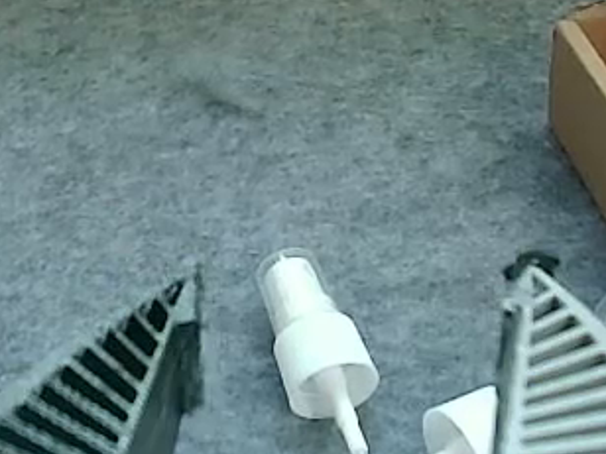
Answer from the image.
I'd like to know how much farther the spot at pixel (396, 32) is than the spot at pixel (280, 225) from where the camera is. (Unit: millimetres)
54 mm

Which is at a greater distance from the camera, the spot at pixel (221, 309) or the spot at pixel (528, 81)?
The spot at pixel (528, 81)

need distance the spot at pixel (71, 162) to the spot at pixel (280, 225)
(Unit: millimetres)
78 mm

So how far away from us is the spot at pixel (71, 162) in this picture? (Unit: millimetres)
294 mm

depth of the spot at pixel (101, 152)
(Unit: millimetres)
296 mm

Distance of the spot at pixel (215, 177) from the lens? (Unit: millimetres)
284 mm

